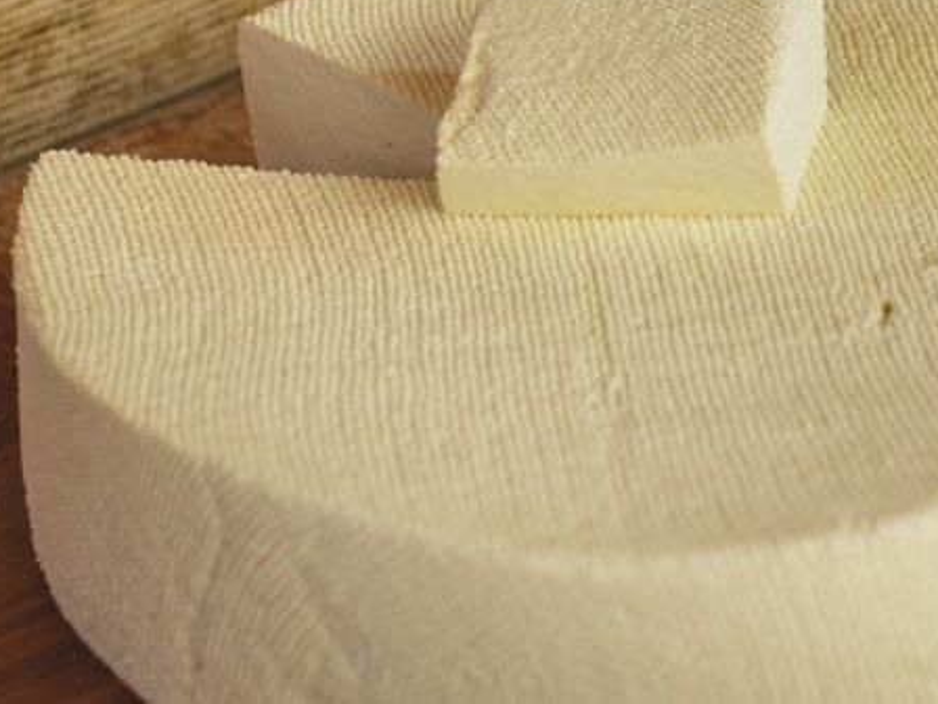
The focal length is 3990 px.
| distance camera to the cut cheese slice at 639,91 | 127.2 centimeters |
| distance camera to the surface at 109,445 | 120.4 centimeters |
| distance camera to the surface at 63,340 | 121.9 centimeters |
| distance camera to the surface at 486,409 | 119.1 centimeters |
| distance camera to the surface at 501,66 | 128.9 centimeters |
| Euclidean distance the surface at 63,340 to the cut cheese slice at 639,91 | 19.6 centimeters |
